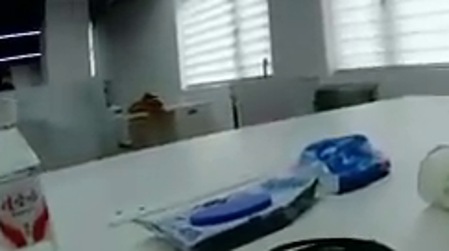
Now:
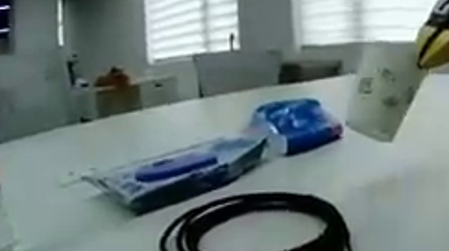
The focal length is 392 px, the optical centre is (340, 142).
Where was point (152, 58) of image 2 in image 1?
[185, 84]
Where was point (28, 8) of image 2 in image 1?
[59, 34]
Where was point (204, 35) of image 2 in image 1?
[236, 61]
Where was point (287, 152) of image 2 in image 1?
[339, 190]
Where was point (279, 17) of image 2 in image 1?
[312, 42]
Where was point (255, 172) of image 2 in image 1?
[310, 213]
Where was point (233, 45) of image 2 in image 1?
[266, 70]
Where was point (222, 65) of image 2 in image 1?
[257, 91]
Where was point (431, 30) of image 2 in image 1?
moved
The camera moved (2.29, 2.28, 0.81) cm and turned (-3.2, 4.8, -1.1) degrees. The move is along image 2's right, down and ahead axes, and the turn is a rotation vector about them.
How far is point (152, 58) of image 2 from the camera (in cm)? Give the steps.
Match in image 1: (185, 84)
Lens distortion: too large to triangulate
Depth ≈ 431.0 cm
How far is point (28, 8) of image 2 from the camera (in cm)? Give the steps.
Match in image 1: (59, 34)
Lens distortion: too large to triangulate
Depth ≈ 405.3 cm
